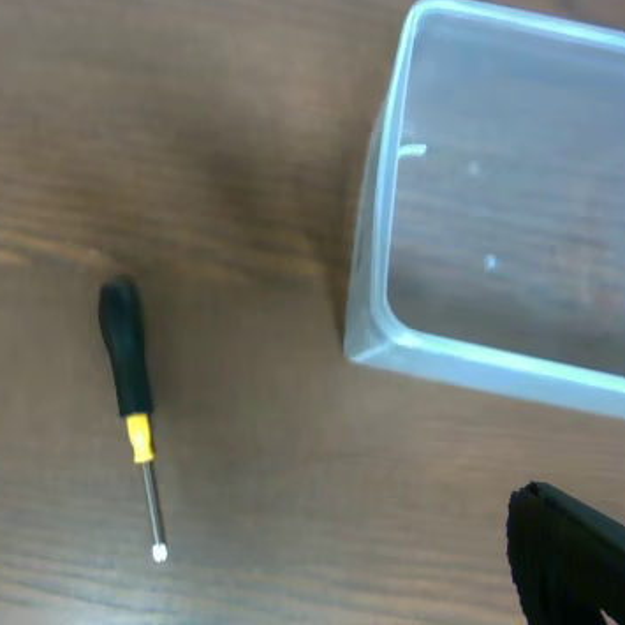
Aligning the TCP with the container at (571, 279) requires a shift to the right.
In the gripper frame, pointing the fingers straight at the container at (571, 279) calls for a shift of 211mm right and 67mm down.
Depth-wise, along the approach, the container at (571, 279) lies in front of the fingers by 255mm.
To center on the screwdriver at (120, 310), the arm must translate left.
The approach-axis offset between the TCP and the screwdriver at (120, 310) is 214mm.
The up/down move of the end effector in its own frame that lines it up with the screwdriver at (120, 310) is 69mm down.
